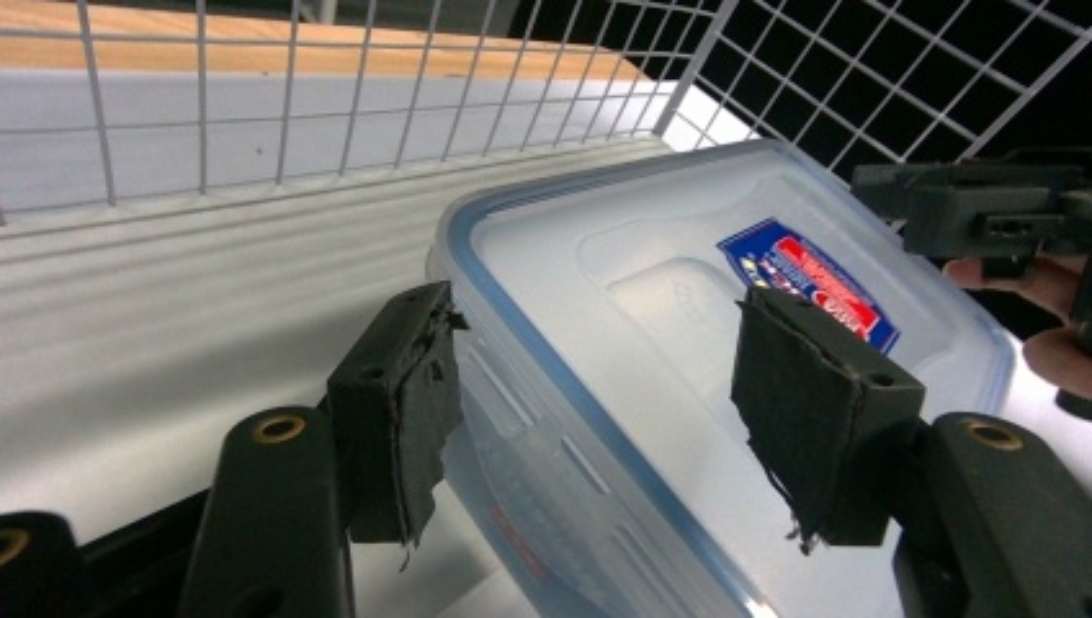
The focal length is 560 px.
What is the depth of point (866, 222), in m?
0.234
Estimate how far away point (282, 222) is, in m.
0.193
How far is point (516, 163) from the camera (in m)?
0.283
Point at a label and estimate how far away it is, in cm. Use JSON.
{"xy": [815, 281], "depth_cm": 20.4}
